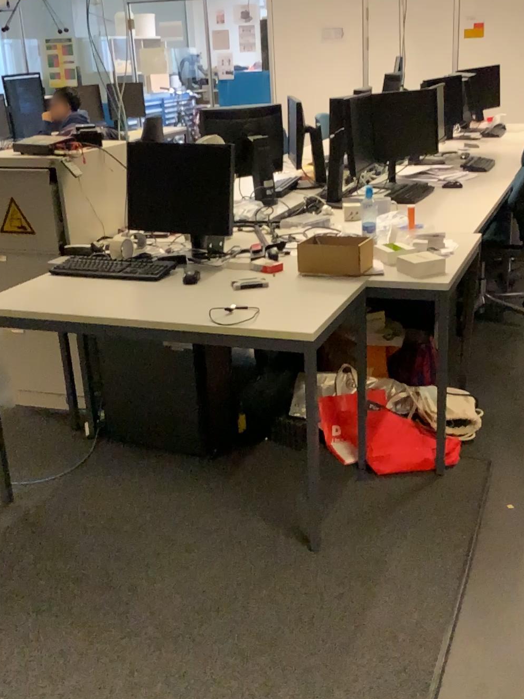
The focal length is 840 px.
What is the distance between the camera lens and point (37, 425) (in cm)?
362

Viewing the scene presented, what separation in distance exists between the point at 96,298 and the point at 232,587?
1.03 m

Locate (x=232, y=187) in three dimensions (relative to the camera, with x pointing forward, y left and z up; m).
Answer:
(4.18, 0.15, 0.80)

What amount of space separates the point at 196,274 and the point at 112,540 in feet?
3.12

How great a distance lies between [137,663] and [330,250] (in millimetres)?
1542

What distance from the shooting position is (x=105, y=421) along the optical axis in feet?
11.5

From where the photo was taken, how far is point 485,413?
3525 millimetres

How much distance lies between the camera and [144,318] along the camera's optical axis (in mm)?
2605

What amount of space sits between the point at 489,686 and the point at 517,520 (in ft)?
2.60

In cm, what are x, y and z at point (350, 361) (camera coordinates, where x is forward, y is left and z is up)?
(305, -32, -4)

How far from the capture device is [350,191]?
4192mm

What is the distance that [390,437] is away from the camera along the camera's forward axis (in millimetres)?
3184

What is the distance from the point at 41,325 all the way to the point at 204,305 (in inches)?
20.7

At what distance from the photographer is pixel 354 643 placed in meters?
2.20

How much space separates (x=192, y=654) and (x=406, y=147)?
3.25 m

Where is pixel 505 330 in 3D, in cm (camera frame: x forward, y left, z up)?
(450, -131, 11)

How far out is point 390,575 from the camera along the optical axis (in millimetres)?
2479

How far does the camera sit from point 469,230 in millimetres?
3592
